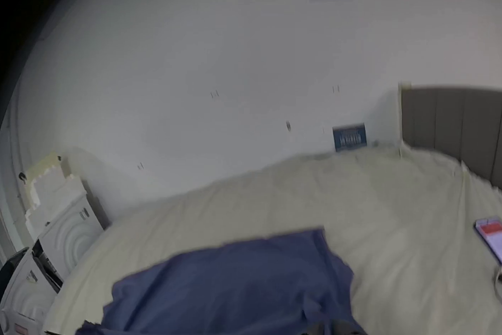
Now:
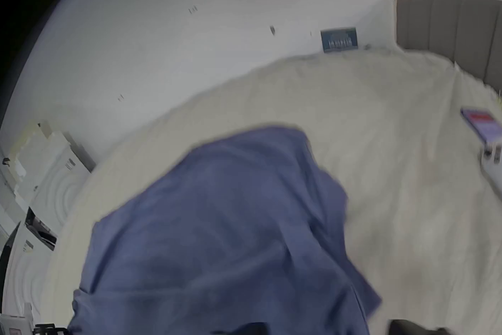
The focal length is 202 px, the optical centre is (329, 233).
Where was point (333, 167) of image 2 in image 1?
[364, 313]
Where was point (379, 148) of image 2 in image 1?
[404, 288]
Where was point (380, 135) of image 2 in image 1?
[404, 272]
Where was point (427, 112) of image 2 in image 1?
[444, 236]
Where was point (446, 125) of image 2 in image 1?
[462, 248]
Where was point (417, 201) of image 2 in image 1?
out of view
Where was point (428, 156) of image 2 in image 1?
[449, 292]
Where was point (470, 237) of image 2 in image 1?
out of view
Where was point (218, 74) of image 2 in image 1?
[236, 165]
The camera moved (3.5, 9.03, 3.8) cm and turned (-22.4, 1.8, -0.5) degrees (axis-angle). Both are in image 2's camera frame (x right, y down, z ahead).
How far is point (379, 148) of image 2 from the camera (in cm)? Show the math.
Same point in image 1: (404, 288)
Lens distortion: too large to triangulate
Estimated depth: about 27.0 cm
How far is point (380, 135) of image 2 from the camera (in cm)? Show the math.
Same point in image 1: (404, 272)
Lens distortion: too large to triangulate
Estimated depth: about 28.3 cm
